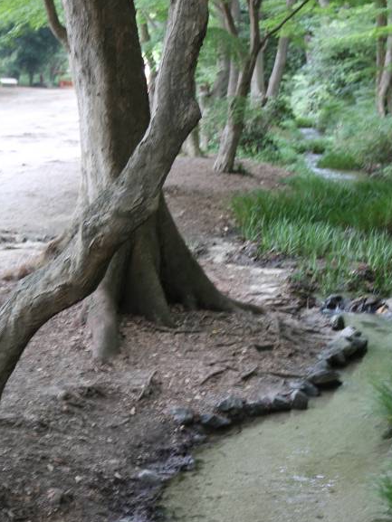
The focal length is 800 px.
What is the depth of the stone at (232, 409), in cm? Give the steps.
Edge pixels: (214, 408), (246, 408)
Physical span ≈ 23.2 cm
Span in the image = 246 - 214 = 32 px
Depth = focal length * physical span / span in the image = 800 * 23.2 / 32 = 580.0 cm
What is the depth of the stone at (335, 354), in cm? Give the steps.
Edge pixels: (322, 355), (348, 355)
Physical span ≈ 22.4 cm
Span in the image = 348 - 322 = 26 px
Depth = focal length * physical span / span in the image = 800 * 22.4 / 26 = 689.2 cm
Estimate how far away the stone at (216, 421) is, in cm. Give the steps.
Edge pixels: (200, 419), (231, 425)
Physical span ≈ 22.1 cm
Span in the image = sqrt((231 - 200)^2 + (425 - 419)^2) = 32 px
Depth = focal length * physical span / span in the image = 800 * 22.1 / 32 = 552.5 cm
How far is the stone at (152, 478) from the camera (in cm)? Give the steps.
Edge pixels: (137, 474), (164, 480)
Physical span ≈ 16.8 cm
Span in the image = sqrt((164 - 137)^2 + (480 - 474)^2) = 28 px
Depth = focal length * physical span / span in the image = 800 * 16.8 / 28 = 480.0 cm
